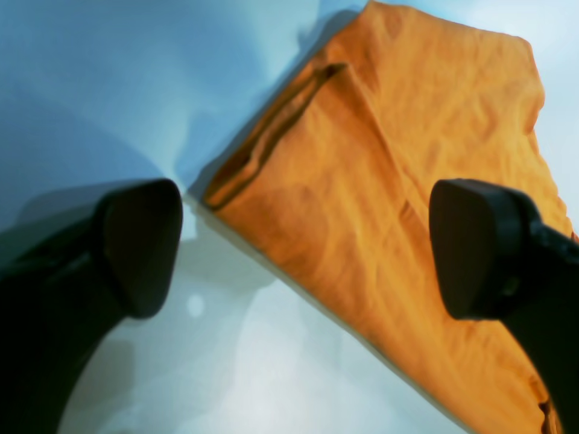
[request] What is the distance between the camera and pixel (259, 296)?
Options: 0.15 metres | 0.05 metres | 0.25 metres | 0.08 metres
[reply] 0.15 metres
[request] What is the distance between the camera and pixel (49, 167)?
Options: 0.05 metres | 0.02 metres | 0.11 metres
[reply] 0.11 metres
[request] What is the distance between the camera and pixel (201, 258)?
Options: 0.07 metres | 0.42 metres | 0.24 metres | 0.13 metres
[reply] 0.13 metres
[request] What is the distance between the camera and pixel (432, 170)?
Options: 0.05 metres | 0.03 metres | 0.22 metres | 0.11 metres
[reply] 0.22 metres
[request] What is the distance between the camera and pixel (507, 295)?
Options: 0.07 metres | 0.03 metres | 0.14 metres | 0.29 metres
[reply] 0.07 metres
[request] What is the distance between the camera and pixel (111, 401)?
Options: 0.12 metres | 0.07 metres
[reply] 0.12 metres
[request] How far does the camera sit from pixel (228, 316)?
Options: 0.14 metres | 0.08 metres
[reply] 0.14 metres
